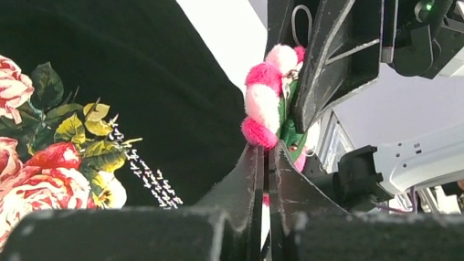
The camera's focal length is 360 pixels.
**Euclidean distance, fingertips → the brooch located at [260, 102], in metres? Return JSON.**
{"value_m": 0.025}

